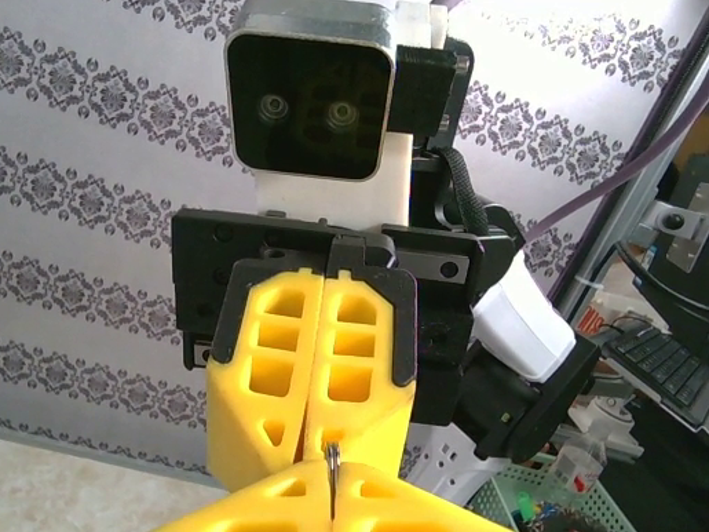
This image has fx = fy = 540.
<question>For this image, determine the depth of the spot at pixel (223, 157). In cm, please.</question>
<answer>The camera is 68.2 cm from the spot at pixel (223, 157).</answer>
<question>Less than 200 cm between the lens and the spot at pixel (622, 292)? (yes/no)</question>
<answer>yes</answer>
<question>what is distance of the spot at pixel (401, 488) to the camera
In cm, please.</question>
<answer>It's 7.9 cm away.</answer>
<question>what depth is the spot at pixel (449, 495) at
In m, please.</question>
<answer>Roughly 0.490 m from the viewpoint.</answer>
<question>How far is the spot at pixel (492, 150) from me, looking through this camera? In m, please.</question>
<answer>0.727 m or so.</answer>
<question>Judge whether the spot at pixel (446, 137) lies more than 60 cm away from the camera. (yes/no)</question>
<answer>no</answer>
